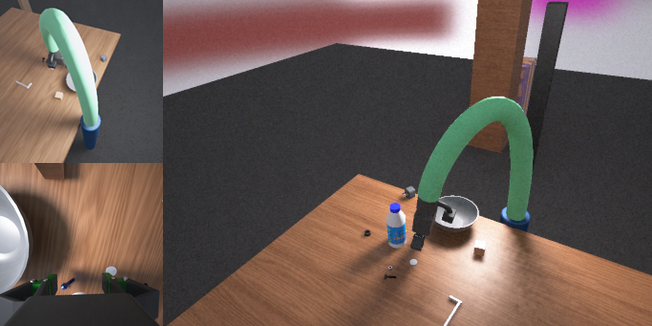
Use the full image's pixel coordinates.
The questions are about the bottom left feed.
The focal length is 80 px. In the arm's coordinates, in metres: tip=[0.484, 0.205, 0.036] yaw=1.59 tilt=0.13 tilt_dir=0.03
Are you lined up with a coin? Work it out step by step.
Coin: pixel (111, 270)
Where the gripper would land: (79, 269)
Error right in the picture ≈ 0.061 m
Error up in the picture ≈ -0.002 m
Picture right, in the arm's axes = (cos(yaw), sin(yaw)) = (cos(1.59), sin(1.59)) = (-0.019, 1.000)
Picture up, in the arm's axes = (-sin(yaw), cos(yaw)) = (-1.000, -0.019)
Move = error right · picture right + error up · picture up = 0.061 · (-0.019, 1.000) + (-0.002) · (-1.000, -0.019) = (0.001, 0.061) m
Goal = tip + move = (0.484, 0.205) + (0.001, 0.061) = (0.485, 0.266) m
Distance to move = √(0.001² + 0.061²) = 0.061 m
Lined up (within 0.02 m)? 0.061 ≥ 0.02, so no
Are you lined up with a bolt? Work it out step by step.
Bolt: pixel (65, 285)
Where the gripper would land: (79, 269)
Error right in the picture ≈ -0.028 m
Error up in the picture ≈ -0.026 m
Picture right, in the arm's axes = (cos(yaw), sin(yaw)) = (cos(1.59), sin(1.59)) = (-0.019, 1.000)
Picture up, in the arm's axes = (-sin(yaw), cos(yaw)) = (-1.000, -0.019)
Move = error right · picture right + error up · picture up = -0.028 · (-0.019, 1.000) + (-0.026) · (-1.000, -0.019) = (0.027, -0.028) m
Goal = tip + move = (0.484, 0.205) + (0.027, -0.028) = (0.511, 0.177) m
Distance to move = √(0.027² + (-0.028)²) = 0.039 m
Lined up (within 0.02 m)? 0.039 ≥ 0.02, so no
